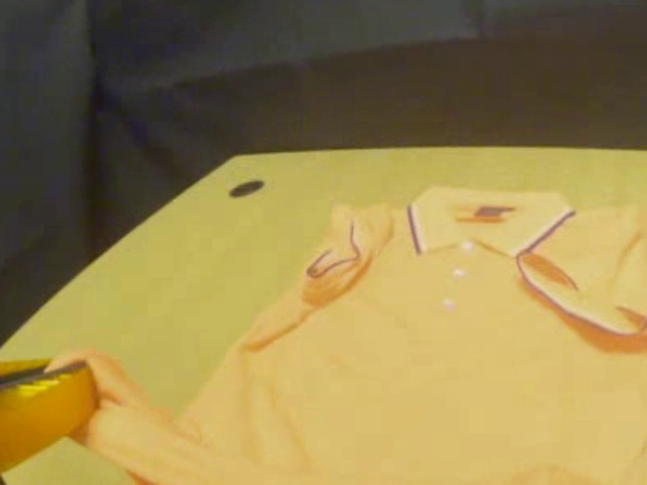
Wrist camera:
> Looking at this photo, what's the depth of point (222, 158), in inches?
38.8 in.
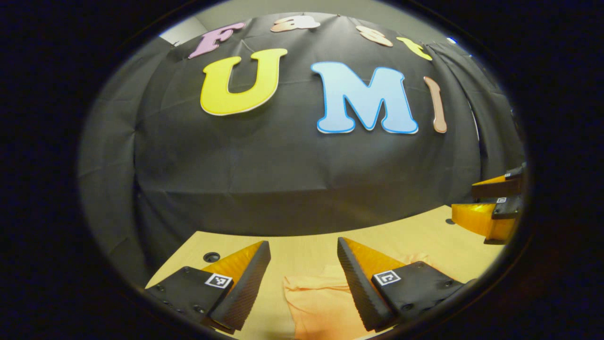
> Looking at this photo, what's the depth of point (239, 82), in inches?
15.7 in.
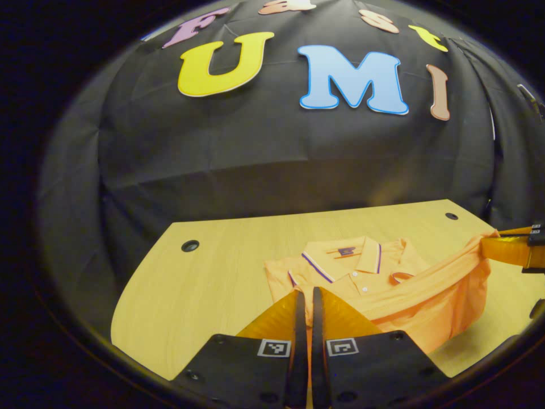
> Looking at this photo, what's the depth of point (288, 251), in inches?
16.8 in.
